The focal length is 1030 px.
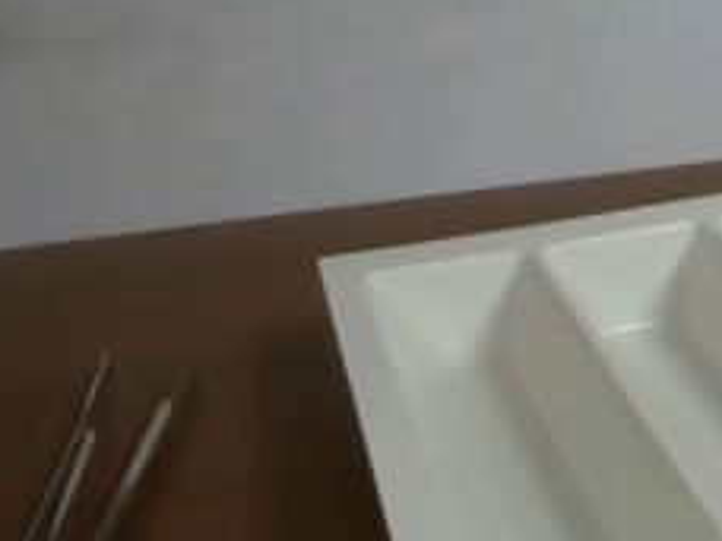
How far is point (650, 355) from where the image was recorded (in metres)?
0.445

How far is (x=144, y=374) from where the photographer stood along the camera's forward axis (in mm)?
490

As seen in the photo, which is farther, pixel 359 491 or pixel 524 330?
pixel 524 330

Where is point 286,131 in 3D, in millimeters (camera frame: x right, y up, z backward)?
(-43, 82, -619)

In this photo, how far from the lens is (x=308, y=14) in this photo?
1.936 feet

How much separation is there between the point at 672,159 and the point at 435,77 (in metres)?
0.163

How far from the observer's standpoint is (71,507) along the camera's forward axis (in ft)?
1.337

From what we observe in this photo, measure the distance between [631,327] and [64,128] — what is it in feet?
1.134

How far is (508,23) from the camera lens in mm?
599

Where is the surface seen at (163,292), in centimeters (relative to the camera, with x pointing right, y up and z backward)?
(-10.6, -1.2, -56.4)

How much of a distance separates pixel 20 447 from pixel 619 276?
271 mm

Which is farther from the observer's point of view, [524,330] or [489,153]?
[489,153]

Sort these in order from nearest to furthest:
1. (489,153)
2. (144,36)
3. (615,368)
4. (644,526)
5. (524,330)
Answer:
(644,526) < (615,368) < (524,330) < (144,36) < (489,153)

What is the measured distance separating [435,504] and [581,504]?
0.081 metres

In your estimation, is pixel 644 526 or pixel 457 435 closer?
pixel 644 526

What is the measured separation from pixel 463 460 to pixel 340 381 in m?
0.086

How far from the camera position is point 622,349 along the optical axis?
452 mm

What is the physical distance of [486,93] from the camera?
616 millimetres

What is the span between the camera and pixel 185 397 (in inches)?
18.43

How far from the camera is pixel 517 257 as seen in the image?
0.447 m

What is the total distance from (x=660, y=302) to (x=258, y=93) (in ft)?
0.890

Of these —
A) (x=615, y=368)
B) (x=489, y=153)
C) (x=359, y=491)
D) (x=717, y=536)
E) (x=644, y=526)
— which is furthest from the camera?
(x=489, y=153)

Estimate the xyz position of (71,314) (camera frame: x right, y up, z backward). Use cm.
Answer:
(-15.2, -2.4, -55.3)
